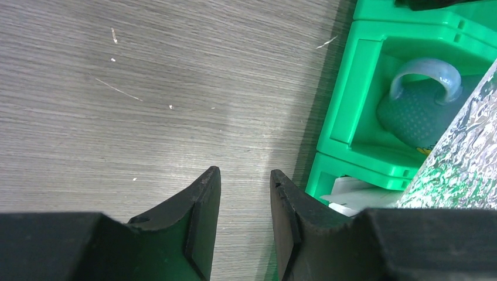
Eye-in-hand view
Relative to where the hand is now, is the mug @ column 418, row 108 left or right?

For alignment with the mug @ column 418, row 108, the direction of travel is right.

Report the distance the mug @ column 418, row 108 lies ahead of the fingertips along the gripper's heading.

The mug @ column 418, row 108 lies ahead of the gripper tips, along the gripper axis, by 86mm.

